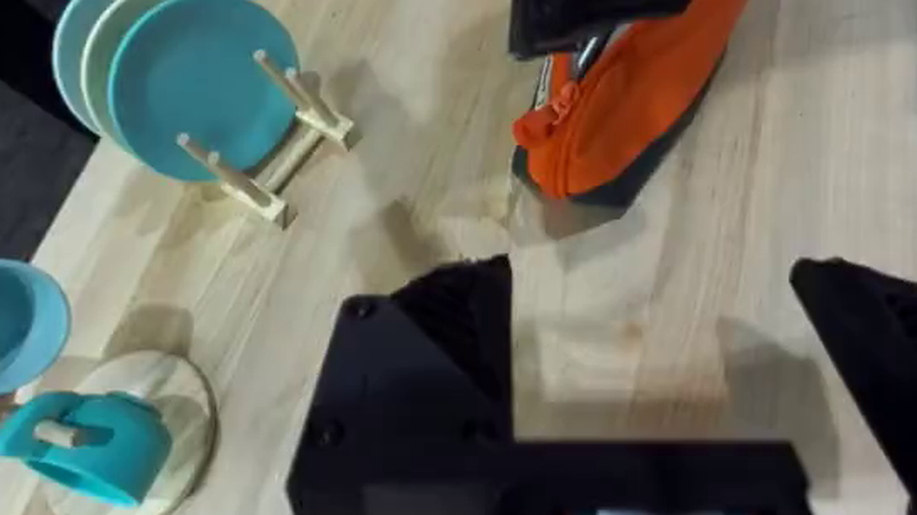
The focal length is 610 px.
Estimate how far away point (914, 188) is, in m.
0.350
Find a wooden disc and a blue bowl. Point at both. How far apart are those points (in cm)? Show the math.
Wooden disc: at (149, 374), depth ≈ 36.2 cm
Blue bowl: at (24, 318), depth ≈ 28.1 cm
Offset in the image plane ≈ 4.6 cm
Depth offset = 36.2 − 28.1 = 8.1 cm
Straight-line distance = √(offset in the image plane² + depth offset²) = √(4.6² + 8.1²) = 9.3 cm
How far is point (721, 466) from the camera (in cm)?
9.1
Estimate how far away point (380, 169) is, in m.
0.404
